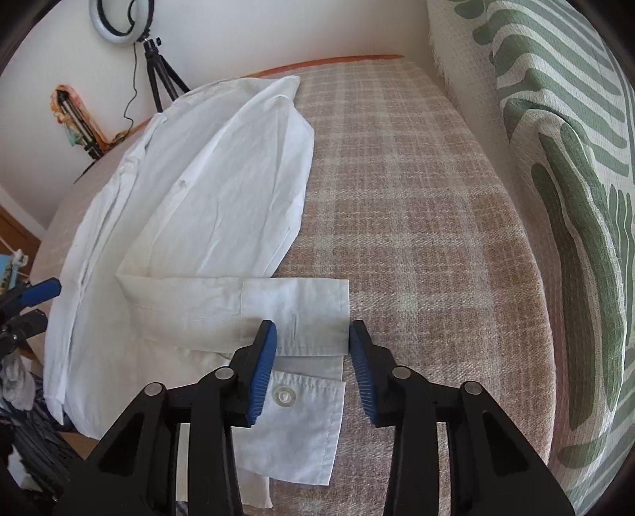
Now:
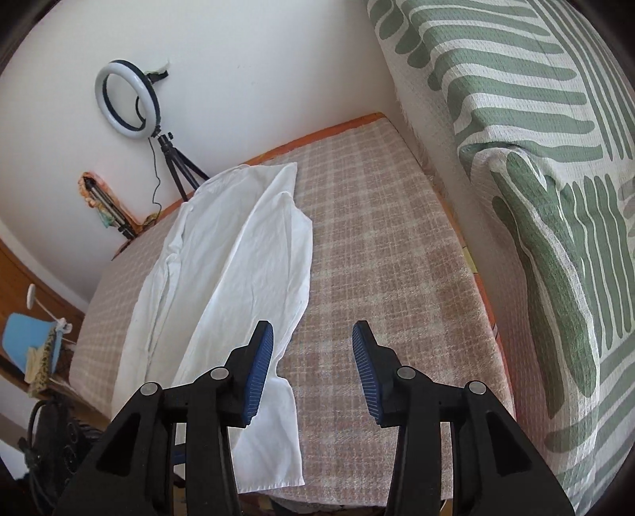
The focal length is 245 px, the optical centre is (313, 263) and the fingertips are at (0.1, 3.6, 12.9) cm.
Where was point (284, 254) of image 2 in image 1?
[270, 162]
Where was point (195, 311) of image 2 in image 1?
[140, 231]
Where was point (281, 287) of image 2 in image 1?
[261, 204]
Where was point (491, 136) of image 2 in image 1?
[546, 100]
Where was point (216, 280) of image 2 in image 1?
[172, 193]
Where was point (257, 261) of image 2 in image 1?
[230, 169]
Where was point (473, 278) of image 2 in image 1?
[527, 242]
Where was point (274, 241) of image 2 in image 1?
[258, 145]
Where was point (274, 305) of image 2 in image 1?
[246, 229]
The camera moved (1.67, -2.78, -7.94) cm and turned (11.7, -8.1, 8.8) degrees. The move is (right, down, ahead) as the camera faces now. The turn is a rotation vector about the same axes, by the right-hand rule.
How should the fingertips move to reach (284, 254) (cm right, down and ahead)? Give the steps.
Match in image 1: (270, 162)
Lens distortion: too large to triangulate
Estimated depth ≈ 27.9 cm
Right of the camera = (x - centre x) × depth / focal length = (284 - 313) × 27.9 / 245 = -3.3 cm
Down from the camera = (y - centre y) × depth / focal length = (254 - 263) × 27.9 / 245 = -1.0 cm
Offset = (right, down, depth) - fingertips = (-3.3, -1.0, 27.9) - (0.1, 3.6, 12.9) = (-3.4, -4.6, 15.0) cm
Is that point where the fingertips would close? no
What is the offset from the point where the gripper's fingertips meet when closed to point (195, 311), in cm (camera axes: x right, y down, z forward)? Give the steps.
Match in image 1: (140, 231)
Lens distortion: too large to triangulate
Estimated depth ≈ 29.5 cm
Right of the camera ≈ -15.7 cm
Down from the camera ≈ 6.4 cm
Offset = (right, down, depth) - fingertips = (-15.7, 6.4, 29.5) - (0.1, 3.6, 12.9) = (-15.8, 2.8, 16.6) cm
Is that point where the fingertips would close? no
